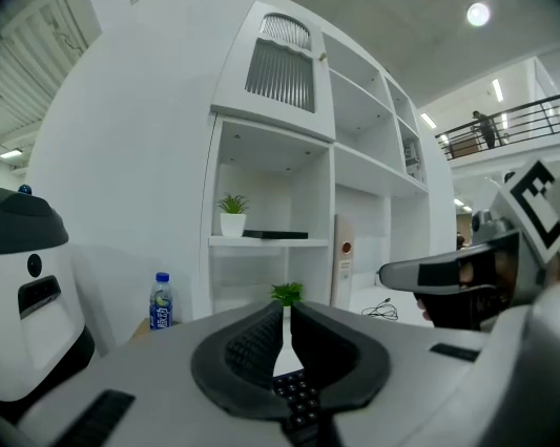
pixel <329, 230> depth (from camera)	35.6 cm
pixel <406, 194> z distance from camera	72.5 cm
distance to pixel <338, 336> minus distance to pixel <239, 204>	-27.8 cm
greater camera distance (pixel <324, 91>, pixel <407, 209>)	pixel <407, 209>
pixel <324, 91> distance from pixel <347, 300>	57.4 cm
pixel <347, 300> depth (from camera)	36.1 cm
